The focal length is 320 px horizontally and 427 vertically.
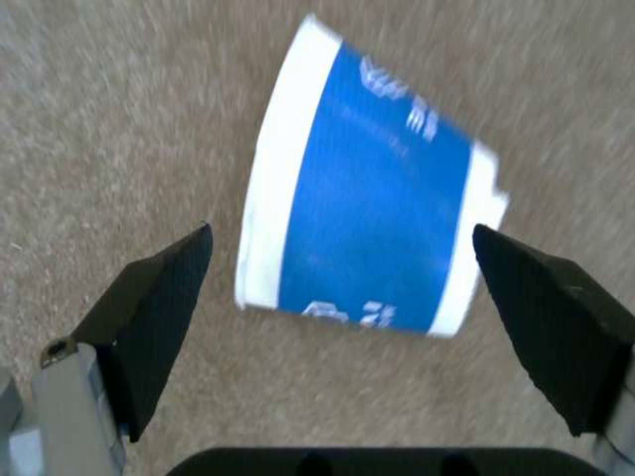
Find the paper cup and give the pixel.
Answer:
[370, 205]

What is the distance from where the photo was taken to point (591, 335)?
3.05 inches

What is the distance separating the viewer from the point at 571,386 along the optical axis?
0.083 m
